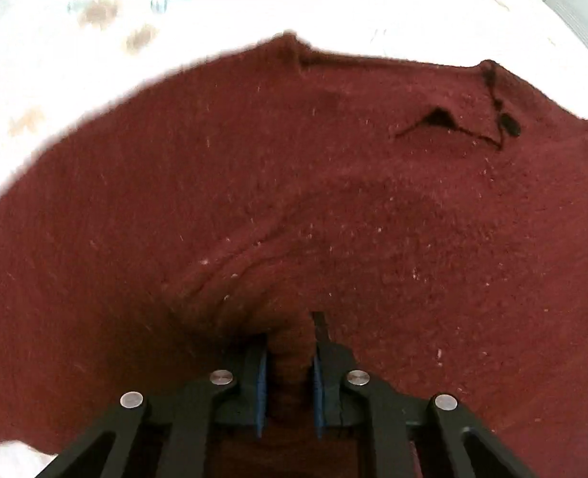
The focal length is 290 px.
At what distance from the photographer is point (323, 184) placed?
127 mm

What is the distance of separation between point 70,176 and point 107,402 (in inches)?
4.70

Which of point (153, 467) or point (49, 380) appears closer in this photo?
point (153, 467)

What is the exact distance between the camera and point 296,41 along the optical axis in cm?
14.9

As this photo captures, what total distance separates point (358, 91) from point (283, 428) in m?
0.169

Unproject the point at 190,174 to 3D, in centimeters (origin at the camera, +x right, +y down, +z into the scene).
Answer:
(-4.7, -3.0, 12.7)

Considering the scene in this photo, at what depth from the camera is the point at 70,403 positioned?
0.101 metres

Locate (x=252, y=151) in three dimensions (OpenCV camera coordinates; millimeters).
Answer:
(-19, -40, 131)

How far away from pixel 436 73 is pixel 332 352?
18.6 centimetres

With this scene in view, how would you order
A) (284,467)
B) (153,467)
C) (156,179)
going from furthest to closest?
1. (156,179)
2. (284,467)
3. (153,467)

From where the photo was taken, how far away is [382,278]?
12.1cm

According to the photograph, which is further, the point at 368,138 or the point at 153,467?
the point at 368,138

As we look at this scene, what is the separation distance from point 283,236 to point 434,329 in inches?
3.11

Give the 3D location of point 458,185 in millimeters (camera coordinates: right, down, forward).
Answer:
(86, -28, 136)

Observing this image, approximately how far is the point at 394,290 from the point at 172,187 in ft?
0.355

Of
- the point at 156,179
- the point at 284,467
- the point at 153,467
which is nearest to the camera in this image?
the point at 153,467

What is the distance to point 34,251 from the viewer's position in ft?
0.373

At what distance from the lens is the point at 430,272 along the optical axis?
12.3cm

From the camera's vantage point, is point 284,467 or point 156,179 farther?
point 156,179

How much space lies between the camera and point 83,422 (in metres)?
0.100

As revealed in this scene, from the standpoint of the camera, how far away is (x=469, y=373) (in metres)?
0.112

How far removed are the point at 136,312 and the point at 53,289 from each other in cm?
5.4

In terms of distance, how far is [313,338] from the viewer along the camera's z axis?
0.097 m
